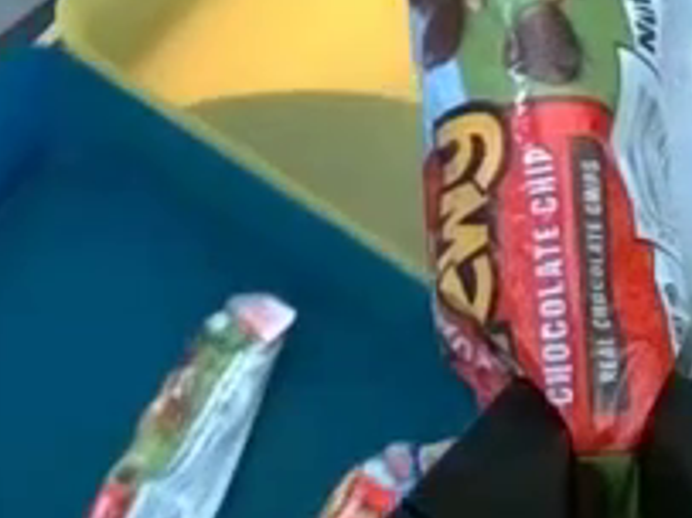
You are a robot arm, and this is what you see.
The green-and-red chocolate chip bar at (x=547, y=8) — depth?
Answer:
3.8 inches
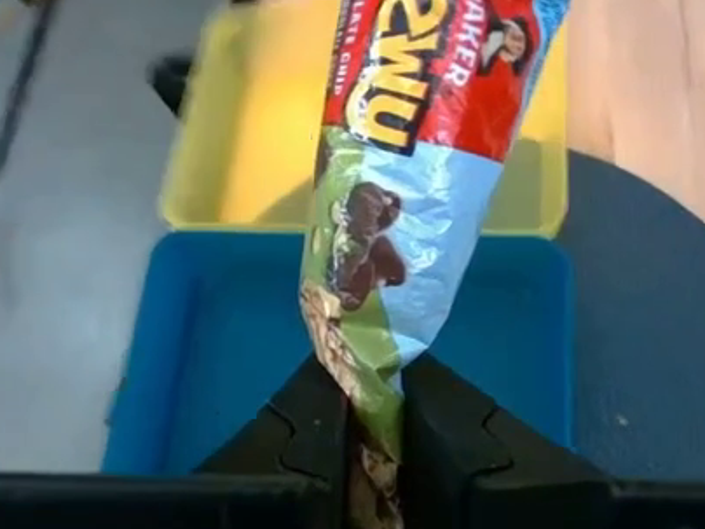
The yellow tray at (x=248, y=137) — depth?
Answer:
18.1 inches
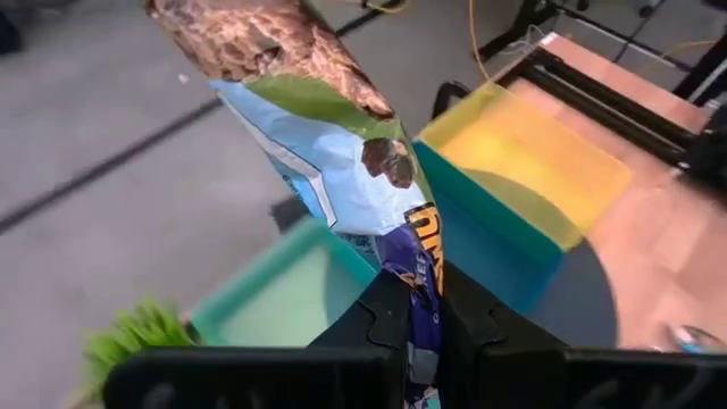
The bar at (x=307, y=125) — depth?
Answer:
3.3 inches
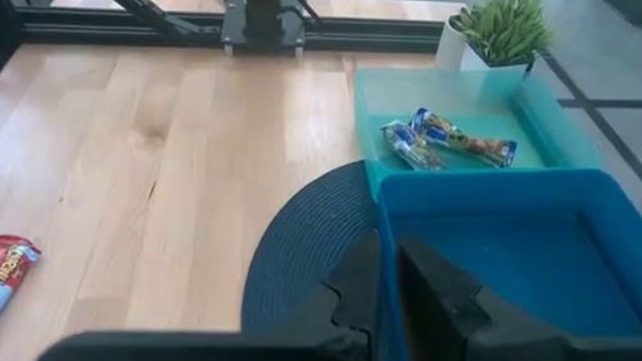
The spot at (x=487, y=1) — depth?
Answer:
21.5 inches
